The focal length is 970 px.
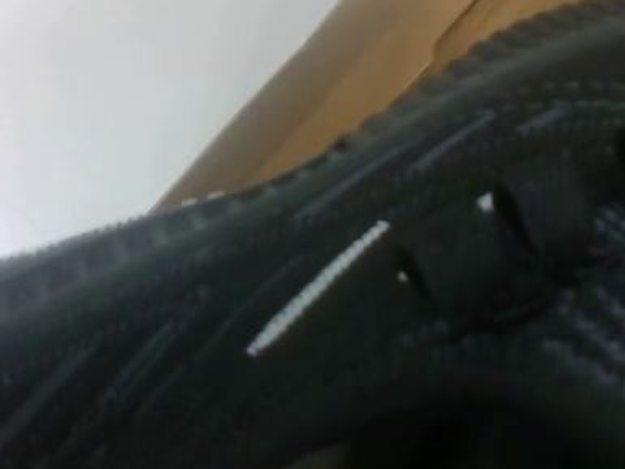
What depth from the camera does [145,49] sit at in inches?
15.16

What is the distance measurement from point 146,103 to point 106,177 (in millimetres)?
33

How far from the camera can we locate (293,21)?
382mm

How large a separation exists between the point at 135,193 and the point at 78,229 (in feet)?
0.085

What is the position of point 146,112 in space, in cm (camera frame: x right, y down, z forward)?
(-6.5, -4.8, 38.1)

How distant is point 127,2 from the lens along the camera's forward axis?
1.277ft

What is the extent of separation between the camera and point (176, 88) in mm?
381

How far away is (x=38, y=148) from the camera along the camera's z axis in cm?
38.2

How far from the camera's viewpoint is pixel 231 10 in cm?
38.5

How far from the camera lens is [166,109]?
38.0 cm

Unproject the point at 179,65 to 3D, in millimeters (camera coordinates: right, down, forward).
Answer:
(-52, -66, 383)

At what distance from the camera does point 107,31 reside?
388 mm

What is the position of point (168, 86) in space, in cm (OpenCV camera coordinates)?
(-5.6, -5.8, 38.2)

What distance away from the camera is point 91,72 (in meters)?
0.385
